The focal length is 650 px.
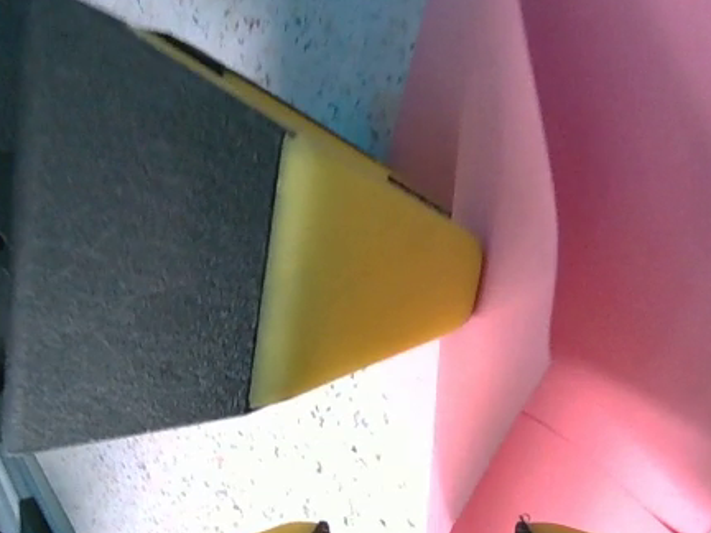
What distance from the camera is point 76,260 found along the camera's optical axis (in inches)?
3.25

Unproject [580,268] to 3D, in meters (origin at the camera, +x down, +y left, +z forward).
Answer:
(0.000, -0.041, 0.114)

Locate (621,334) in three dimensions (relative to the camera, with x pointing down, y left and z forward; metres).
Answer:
(0.012, -0.046, 0.107)

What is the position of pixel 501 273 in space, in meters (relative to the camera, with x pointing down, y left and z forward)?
(0.001, -0.027, 0.116)

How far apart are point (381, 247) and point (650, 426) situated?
57 mm

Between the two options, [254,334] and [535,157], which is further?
[535,157]

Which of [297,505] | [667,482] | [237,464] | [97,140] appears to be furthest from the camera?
[237,464]

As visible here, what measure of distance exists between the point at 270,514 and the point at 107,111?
0.549 ft

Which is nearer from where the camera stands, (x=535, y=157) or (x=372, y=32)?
(x=535, y=157)

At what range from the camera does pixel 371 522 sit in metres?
0.168

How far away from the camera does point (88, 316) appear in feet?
0.275

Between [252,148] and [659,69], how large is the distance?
66 millimetres

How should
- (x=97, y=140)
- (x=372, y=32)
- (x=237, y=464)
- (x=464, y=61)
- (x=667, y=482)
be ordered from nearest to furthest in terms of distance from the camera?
1. (x=97, y=140)
2. (x=667, y=482)
3. (x=464, y=61)
4. (x=372, y=32)
5. (x=237, y=464)

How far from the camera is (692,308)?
9.7 centimetres

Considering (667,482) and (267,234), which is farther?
(667,482)

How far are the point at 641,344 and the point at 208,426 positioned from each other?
18.4cm

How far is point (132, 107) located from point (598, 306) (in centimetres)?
8.0

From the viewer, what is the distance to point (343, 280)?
0.086m

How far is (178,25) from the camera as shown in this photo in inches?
9.51

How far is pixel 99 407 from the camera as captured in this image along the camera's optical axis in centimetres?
8.6

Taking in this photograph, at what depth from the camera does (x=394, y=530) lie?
16.1 centimetres

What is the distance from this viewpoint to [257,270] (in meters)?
0.082
